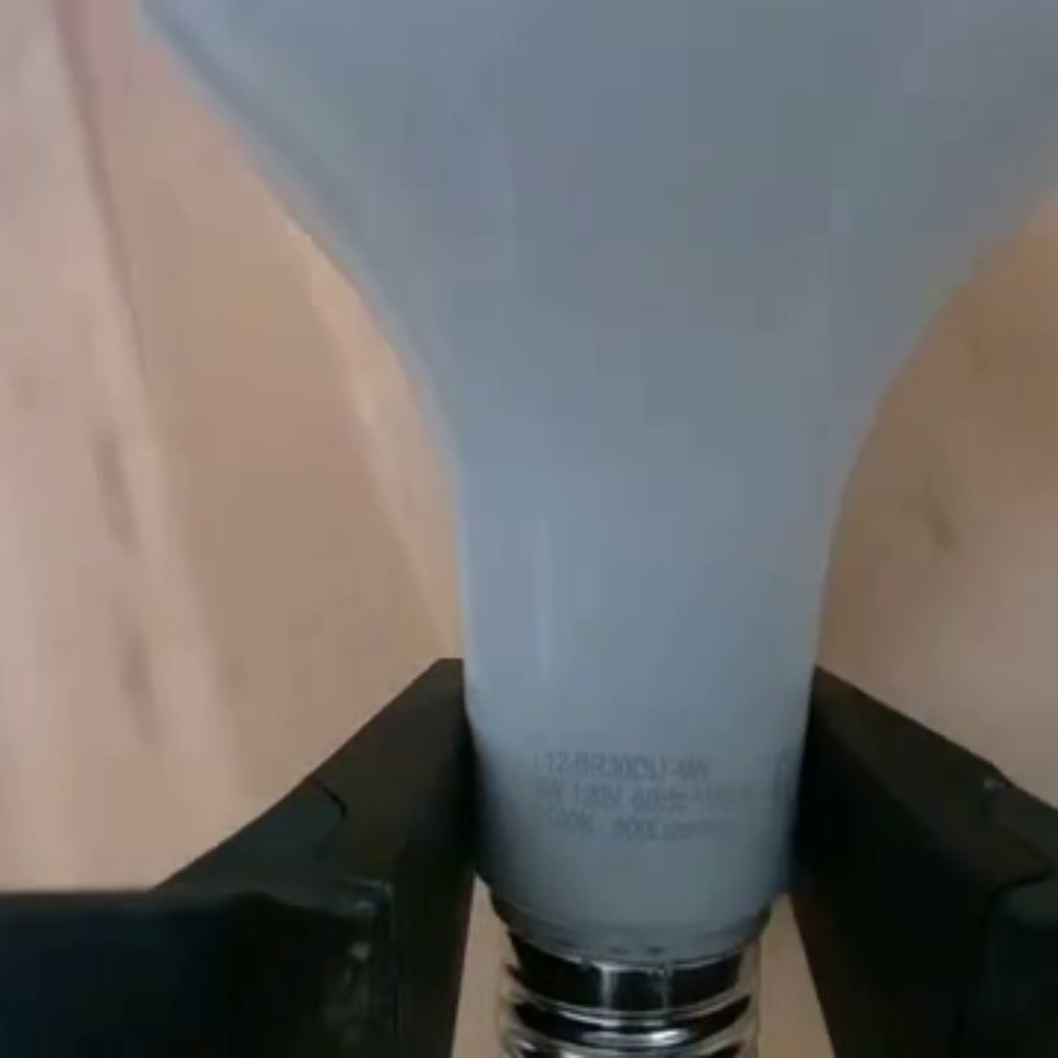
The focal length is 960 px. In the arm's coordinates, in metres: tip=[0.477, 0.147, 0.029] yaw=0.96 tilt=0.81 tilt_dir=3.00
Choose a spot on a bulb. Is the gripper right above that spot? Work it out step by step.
Bulb: pixel (633, 442)
Where the gripper would land: (642, 704)
Offset right in the picture ≈ 0.016 m
Offset up in the picture ≈ 0.011 m
Picture right, in the arm's axes = (cos(yaw), sin(yaw)) = (cos(0.96), sin(0.96)) = (0.574, 0.819)
Picture up, in the arm's axes = (-sin(yaw), cos(yaw)) = (-0.819, 0.574)
Move = offset right × picture right + offset up × picture up = 0.016 × (0.574, 0.819) + 0.011 × (-0.819, 0.574) = (0.000, 0.019) m
Goal = tip + move = (0.477, 0.147) + (0.000, 0.019) = (0.477, 0.166) m
Length of the move = √(0.000² + 0.019²) = 0.019 m
Lined up (within 0.02 m)? 0.019 < 0.02, so yes
